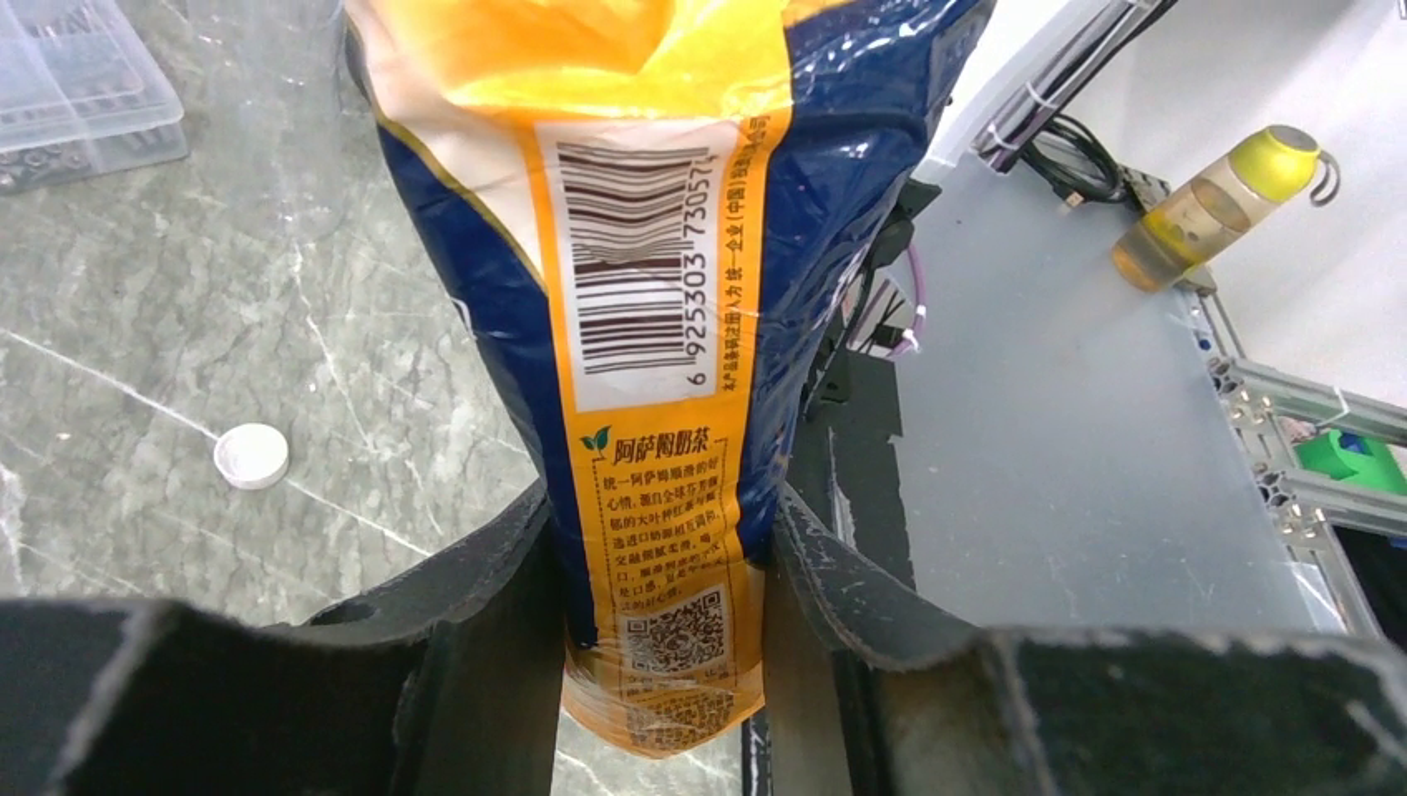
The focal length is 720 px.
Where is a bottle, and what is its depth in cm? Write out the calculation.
Position in the image: (1253, 181)
Endpoints: (1195, 175), (1240, 235)
Size in the image = √((1240 - 1195)² + (235 - 175)²) = 75 px
Real size ≈ 7.1 cm
Depth = focal length × real size / size in the image = 720 × 7.1 / 75 = 68.2 cm
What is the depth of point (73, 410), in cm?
34.4
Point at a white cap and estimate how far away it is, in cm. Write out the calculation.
Position in the image: (251, 446)
Endpoints: (251, 423), (251, 490)
Size in the image = 490 - 423 = 67 px
Real size ≈ 3.3 cm
Depth = focal length × real size / size in the image = 720 × 3.3 / 67 = 35.5 cm
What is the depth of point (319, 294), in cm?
41.8
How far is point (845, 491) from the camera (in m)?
0.475
